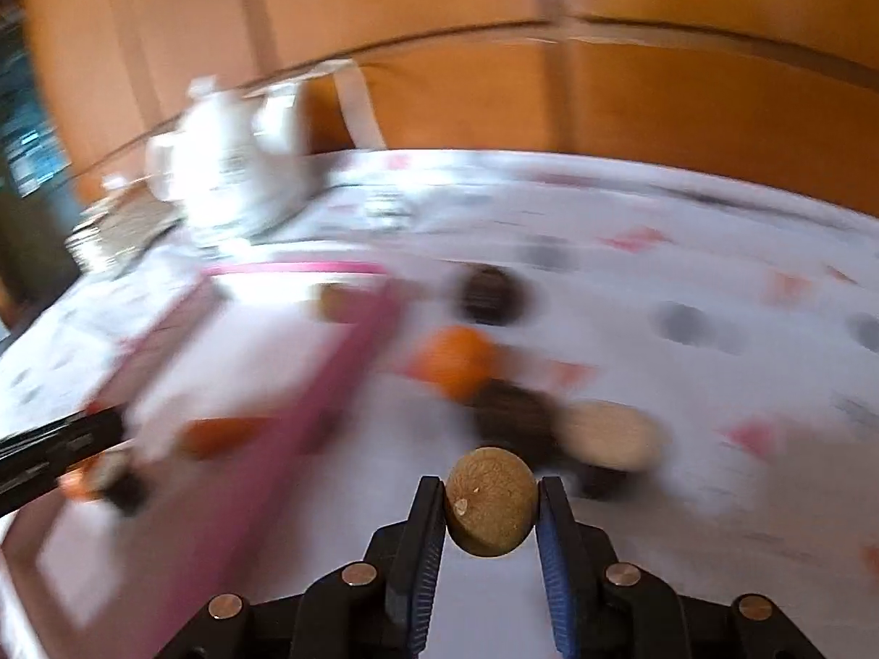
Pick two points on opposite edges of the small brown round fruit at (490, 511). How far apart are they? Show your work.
True size: about 2.9 cm
Edges: (489, 556), (493, 447)
Size in the image = sqrt((493 - 489)^2 + (556 - 447)^2) = 109 px
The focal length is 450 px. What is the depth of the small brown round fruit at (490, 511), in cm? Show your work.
Depth = focal length * true size / size in the image = 450 * 2.9 / 109 = 12.0 cm
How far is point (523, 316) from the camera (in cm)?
27.0
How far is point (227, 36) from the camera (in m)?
0.406
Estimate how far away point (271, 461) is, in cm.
18.2
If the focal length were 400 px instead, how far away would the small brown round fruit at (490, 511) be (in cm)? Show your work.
Depth = focal length * true size / size in the image = 400 * 2.9 / 109 = 10.6 cm
